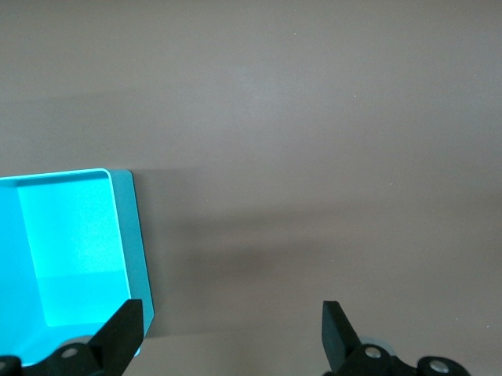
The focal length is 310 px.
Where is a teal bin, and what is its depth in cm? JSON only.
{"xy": [72, 254], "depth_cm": 59.4}
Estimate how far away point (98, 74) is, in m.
0.537
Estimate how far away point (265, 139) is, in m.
0.553
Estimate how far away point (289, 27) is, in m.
0.521
